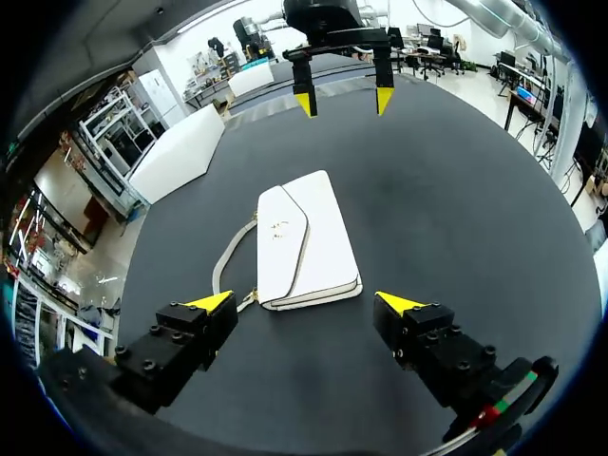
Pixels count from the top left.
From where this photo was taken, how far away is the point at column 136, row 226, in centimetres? 234.1
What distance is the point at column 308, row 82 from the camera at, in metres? 0.222
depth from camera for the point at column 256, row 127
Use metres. 0.698
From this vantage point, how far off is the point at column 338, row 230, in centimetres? 26.4
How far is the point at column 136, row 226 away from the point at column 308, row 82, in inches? 132.9
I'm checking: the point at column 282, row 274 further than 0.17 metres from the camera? yes
